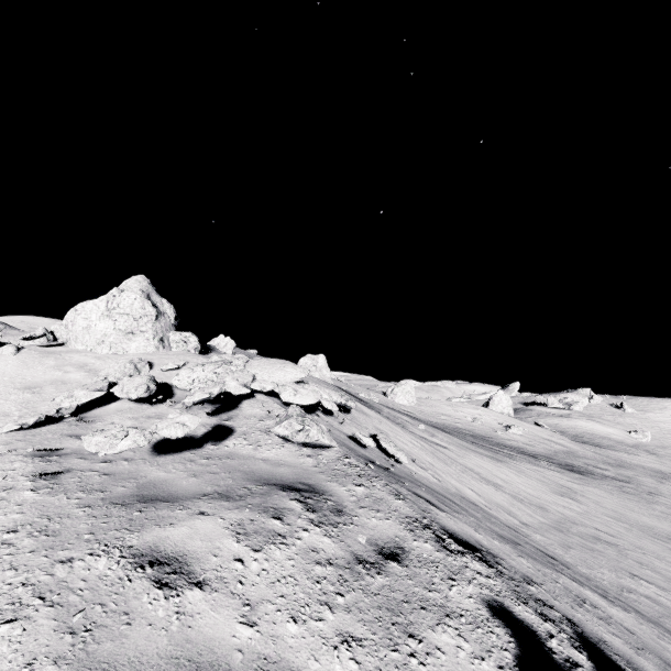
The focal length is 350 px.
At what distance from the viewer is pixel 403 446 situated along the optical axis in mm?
11057

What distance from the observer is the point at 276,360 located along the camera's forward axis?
9025 mm

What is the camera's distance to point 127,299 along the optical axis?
10.7 meters

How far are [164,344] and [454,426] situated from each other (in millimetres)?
30511

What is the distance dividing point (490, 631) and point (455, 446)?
15.6m

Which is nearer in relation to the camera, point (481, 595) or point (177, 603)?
point (177, 603)

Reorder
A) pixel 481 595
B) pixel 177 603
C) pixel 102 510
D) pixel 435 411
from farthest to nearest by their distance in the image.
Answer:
pixel 435 411
pixel 481 595
pixel 102 510
pixel 177 603

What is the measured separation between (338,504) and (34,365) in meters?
8.99

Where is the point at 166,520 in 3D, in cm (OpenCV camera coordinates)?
(-165, 183, 337)

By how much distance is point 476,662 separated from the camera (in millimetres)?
2958

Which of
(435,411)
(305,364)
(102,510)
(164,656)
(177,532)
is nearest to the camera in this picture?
(164,656)

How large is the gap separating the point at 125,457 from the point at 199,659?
11.7 ft

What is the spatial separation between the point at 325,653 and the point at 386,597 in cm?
88

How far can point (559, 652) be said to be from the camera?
11.0 ft

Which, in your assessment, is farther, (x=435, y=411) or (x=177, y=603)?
(x=435, y=411)

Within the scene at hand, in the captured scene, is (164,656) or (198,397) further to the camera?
(198,397)

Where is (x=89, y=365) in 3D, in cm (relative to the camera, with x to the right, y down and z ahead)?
(-642, 83, 906)

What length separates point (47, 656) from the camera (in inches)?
76.9

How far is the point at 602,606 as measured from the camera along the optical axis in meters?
5.40

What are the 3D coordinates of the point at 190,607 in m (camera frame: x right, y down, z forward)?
(-1.10, 2.08, 2.61)

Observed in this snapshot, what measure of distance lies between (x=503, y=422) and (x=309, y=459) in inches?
1556

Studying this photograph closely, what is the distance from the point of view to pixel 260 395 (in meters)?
7.94

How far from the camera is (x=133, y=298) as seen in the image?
10756 millimetres
